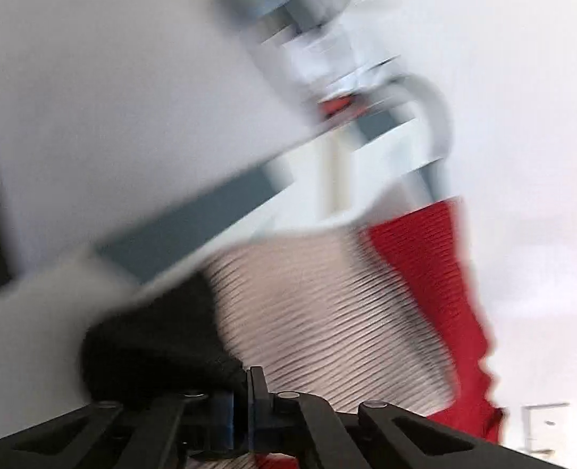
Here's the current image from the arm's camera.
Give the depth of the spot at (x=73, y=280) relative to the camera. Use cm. 14.1 cm.
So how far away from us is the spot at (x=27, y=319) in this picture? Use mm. 126 mm.
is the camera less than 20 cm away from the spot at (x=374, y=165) No.
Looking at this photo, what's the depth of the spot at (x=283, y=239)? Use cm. 25.1 cm.
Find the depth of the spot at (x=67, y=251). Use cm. 14.2 cm.
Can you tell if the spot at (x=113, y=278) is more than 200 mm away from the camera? No.
